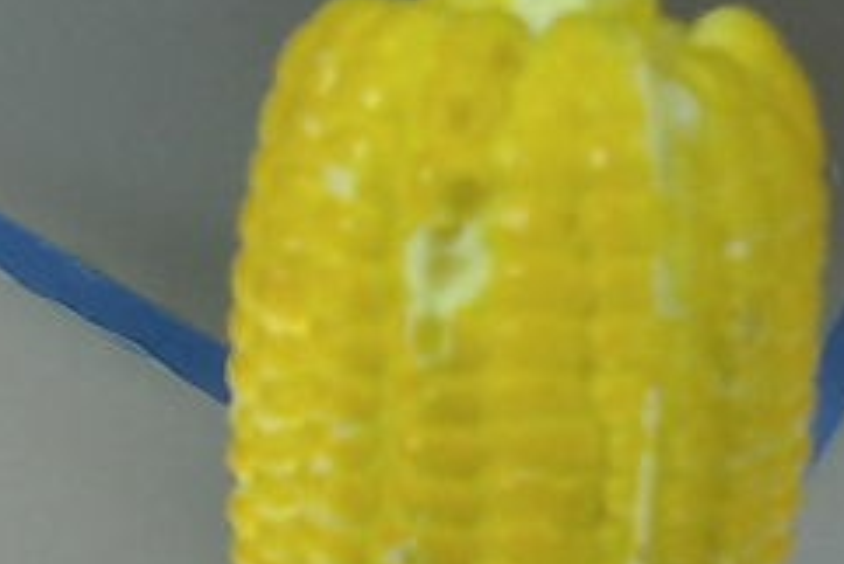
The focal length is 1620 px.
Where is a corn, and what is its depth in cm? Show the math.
Position in the image: (527, 327)
Endpoints: (231, 504), (790, 539)
Size in the image = √((790 - 231)² + (539 - 504)²) = 560 px
True size ≈ 4.4 cm
Depth = focal length · true size / size in the image = 1620 · 4.4 / 560 = 12.7 cm
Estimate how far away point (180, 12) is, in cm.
28.3
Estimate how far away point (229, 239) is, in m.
0.29
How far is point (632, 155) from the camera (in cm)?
11.6
